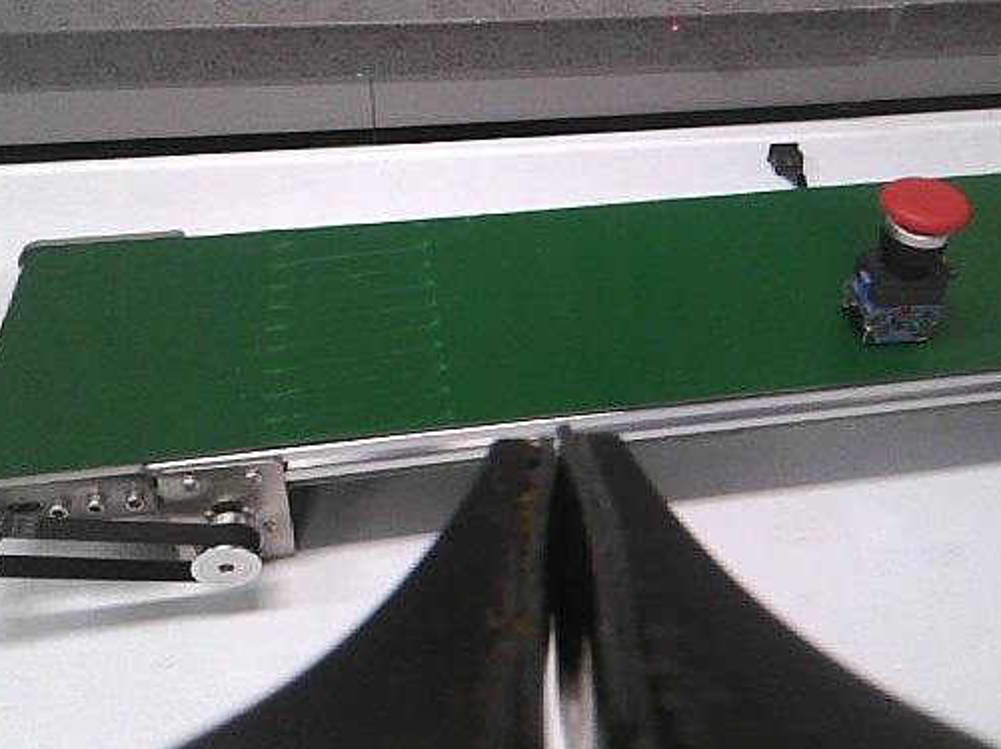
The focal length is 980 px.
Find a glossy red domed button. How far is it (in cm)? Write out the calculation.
Pixel: (930, 208)
Edges: (884, 206), (972, 206)
Span in the image = 972 - 884 = 88 px
Actual span ~ 3.9 cm
Depth = focal length * actual span / span in the image = 980 * 3.9 / 88 = 43.4 cm
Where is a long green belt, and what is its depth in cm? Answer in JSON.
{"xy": [146, 350], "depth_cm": 44.4}
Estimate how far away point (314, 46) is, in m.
0.643
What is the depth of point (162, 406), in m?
0.419
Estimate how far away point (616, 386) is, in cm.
43.7
